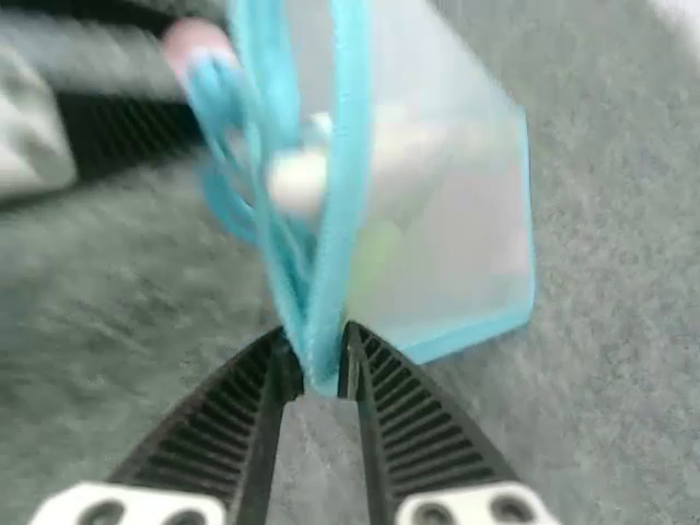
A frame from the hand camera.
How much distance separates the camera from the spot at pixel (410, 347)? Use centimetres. Around 24.3 cm.
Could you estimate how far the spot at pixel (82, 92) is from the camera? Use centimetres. The camera is 9.7 cm from the spot at pixel (82, 92).
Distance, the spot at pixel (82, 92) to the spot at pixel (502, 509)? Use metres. 0.106 m or so.
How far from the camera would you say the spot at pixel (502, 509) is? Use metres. It's 0.075 m away.
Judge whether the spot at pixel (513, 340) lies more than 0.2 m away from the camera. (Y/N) Y.
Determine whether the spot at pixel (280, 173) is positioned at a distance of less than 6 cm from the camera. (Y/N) N.
